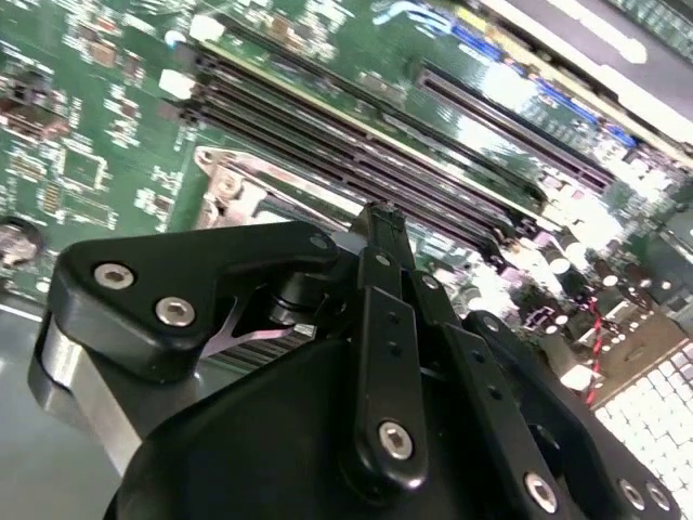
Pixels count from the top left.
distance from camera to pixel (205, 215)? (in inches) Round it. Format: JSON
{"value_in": 7}
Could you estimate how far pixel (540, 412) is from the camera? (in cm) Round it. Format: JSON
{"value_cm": 10}
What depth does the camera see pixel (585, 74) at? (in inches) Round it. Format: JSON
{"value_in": 4}
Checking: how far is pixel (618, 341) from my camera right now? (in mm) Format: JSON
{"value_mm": 207}
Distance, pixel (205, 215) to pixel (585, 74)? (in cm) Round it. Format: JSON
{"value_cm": 15}
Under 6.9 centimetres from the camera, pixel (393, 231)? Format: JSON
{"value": false}
